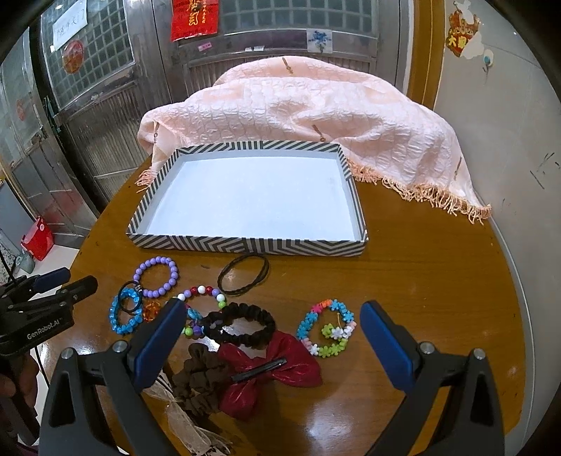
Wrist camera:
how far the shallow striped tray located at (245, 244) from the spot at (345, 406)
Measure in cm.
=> 21.5
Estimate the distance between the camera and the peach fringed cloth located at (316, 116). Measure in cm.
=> 37.1
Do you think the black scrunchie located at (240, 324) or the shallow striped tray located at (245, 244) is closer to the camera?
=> black scrunchie
